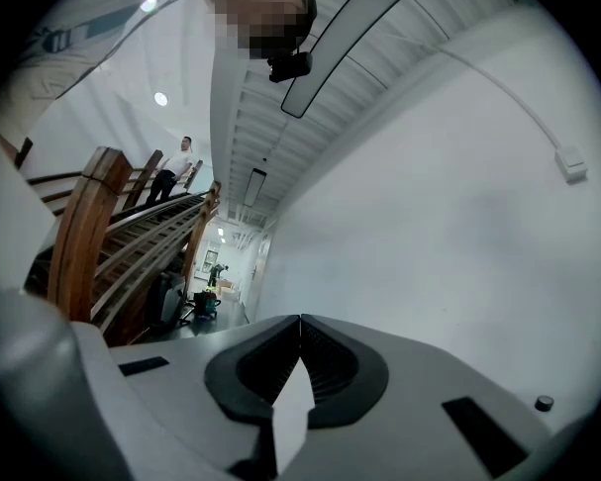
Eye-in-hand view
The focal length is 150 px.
**Question:** Could you figure out which of the spot at pixel column 202, row 176 and the spot at pixel column 325, row 160 is farther away?
**Answer:** The spot at pixel column 202, row 176

**Question:** Could you figure out which of the spot at pixel column 353, row 270 and the spot at pixel column 241, row 131 is farther away?
**Answer:** The spot at pixel column 241, row 131

**Question:** Could you figure out which of the spot at pixel column 428, row 227 and the spot at pixel column 313, row 252 is farther away?
**Answer:** The spot at pixel column 313, row 252

**Question:** For this image, determine the depth of the spot at pixel column 253, row 216. No need to be exact.
**Answer:** Approx. 3.9 meters

**Question:** What's the straight distance from the spot at pixel column 313, row 252 over to the spot at pixel column 353, row 270? No need to be exact.
**Answer:** Approx. 0.5 meters

**Question:** How far is the spot at pixel column 241, row 131 from the spot at pixel column 325, row 160? No need to be exact.
**Answer:** Approx. 1.1 meters

